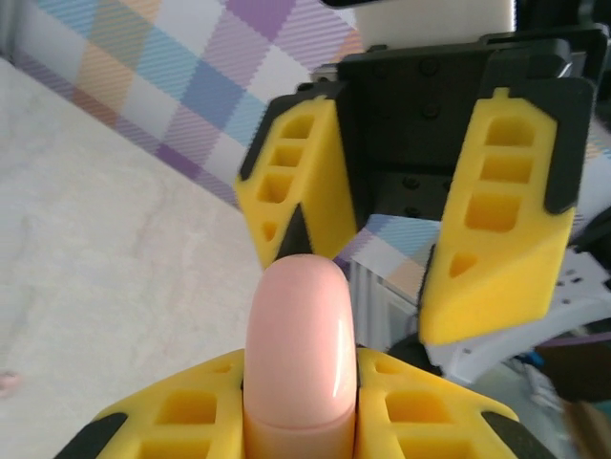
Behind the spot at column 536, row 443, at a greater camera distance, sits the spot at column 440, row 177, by 8.9 cm.
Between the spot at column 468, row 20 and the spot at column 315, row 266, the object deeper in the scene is the spot at column 468, row 20.
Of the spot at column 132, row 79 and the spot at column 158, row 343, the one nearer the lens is the spot at column 158, row 343.
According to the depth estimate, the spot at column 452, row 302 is 7.7 cm from the camera.
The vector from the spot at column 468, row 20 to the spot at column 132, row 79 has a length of 65.5 cm.
